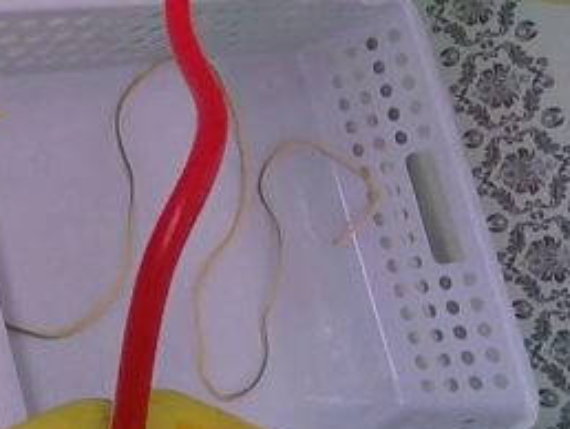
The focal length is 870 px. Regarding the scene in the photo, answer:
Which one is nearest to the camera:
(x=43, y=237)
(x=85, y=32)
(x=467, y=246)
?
(x=85, y=32)

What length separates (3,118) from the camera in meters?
0.382

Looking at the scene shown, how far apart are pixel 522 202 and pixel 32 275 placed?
366mm

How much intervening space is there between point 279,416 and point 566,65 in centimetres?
29.6

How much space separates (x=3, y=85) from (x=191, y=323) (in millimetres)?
154

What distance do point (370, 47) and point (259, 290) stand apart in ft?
0.541

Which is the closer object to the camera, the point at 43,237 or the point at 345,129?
the point at 43,237

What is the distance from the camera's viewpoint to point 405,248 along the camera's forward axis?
554 millimetres

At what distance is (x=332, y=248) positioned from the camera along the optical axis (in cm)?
55.1

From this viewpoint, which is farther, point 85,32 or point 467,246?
point 467,246

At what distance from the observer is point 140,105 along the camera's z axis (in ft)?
1.476

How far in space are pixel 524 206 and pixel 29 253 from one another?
36.6cm

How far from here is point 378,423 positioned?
54.6 centimetres

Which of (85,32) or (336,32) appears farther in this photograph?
(336,32)

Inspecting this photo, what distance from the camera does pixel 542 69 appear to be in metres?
0.605

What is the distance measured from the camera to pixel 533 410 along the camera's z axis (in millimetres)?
528

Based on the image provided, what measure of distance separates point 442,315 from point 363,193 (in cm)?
8.5

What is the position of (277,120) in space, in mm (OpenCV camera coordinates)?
(-6, -58, 536)

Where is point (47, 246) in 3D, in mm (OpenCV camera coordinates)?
(-108, 15, 389)

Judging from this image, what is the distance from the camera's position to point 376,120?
548 millimetres

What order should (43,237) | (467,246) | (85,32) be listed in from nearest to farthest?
(85,32)
(43,237)
(467,246)

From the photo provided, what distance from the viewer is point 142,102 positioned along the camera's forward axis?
0.451 m

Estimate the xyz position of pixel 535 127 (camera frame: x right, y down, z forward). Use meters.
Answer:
(0.163, -0.060, 0.614)
